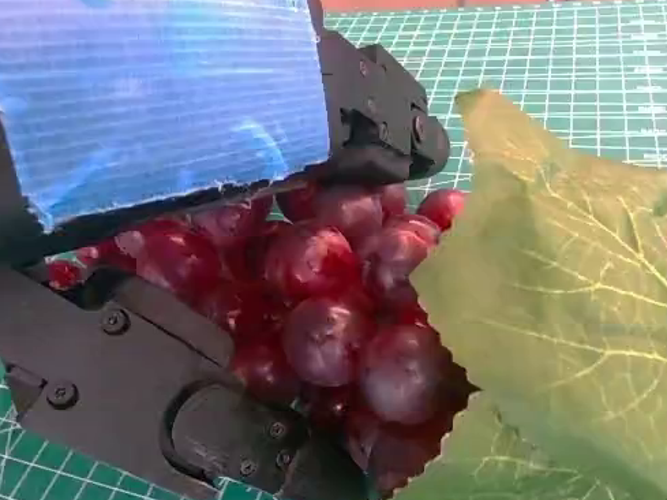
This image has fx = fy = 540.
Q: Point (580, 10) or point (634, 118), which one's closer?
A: point (634, 118)
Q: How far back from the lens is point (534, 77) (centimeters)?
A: 24.5
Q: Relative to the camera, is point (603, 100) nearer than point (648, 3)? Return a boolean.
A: true
